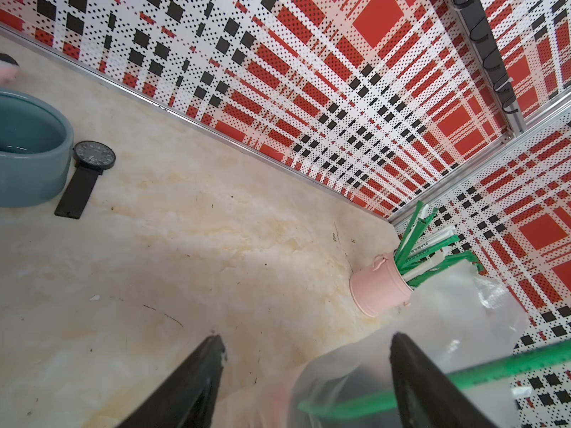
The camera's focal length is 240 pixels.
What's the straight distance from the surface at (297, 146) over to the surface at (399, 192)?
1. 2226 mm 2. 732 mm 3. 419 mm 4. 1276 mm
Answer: 3. 419 mm
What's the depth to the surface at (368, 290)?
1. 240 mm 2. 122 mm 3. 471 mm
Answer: 3. 471 mm
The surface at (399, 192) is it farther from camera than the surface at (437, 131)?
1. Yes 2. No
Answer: 1. Yes
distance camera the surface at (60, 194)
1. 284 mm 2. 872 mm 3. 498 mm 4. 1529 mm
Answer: 1. 284 mm
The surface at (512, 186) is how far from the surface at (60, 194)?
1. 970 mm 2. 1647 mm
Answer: 1. 970 mm
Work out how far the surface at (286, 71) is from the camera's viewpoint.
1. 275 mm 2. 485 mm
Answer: 2. 485 mm
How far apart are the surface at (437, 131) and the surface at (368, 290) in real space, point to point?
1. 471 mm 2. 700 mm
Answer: 1. 471 mm
